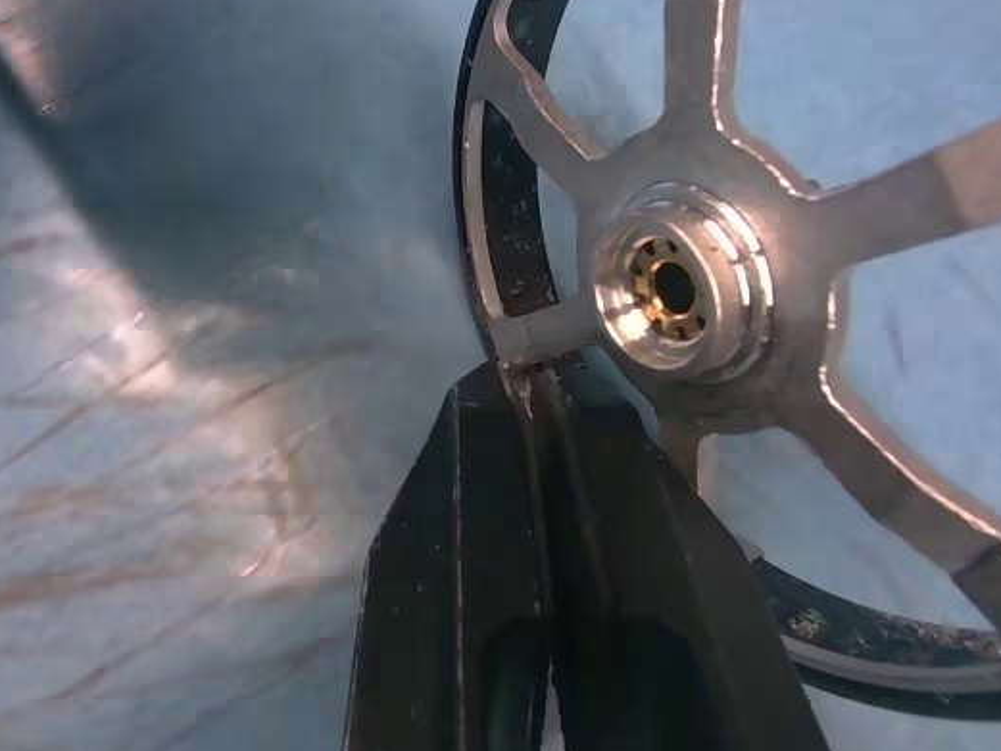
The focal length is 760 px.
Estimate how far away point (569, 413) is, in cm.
7.9
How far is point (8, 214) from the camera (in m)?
0.110
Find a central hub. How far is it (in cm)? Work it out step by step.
Location: (679, 266)
Edges: (681, 185), (681, 377)
Apparent size = 377 - 185 = 192 px
Real size ≈ 1.9 cm
Depth = focal length × real size / apparent size = 760 × 1.9 / 192 = 7.5 cm
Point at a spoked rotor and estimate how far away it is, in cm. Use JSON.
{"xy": [717, 252], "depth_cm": 6.9}
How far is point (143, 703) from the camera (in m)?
0.095
